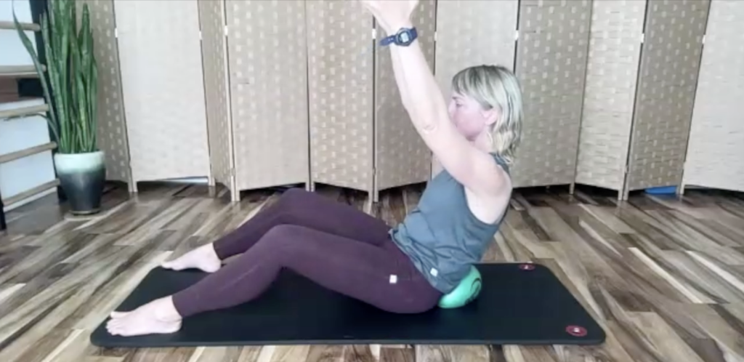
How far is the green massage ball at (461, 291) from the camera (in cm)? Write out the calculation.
Edges: (477, 268), (439, 307)
Real size ≈ 18.2 cm
Apparent size = √((477 - 439)² + (307 - 268)²) = 54 px
Focal length ≈ 590 px
Distance = focal length · real size / apparent size = 590 · 18.2 / 54 = 198.9 cm
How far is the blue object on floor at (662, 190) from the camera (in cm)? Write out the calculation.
Edges: (644, 191), (676, 189)
Real size ≈ 21.0 cm
Apparent size = √((676 - 644)² + (191 - 189)²) = 32 px
Distance = focal length · real size / apparent size = 590 · 21.0 / 32 = 387.2 cm
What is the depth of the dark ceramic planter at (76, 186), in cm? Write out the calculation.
Edges: (79, 153), (79, 214)
Real size ≈ 33.3 cm
Apparent size = 214 - 153 = 61 px
Distance = focal length · real size / apparent size = 590 · 33.3 / 61 = 322.1 cm
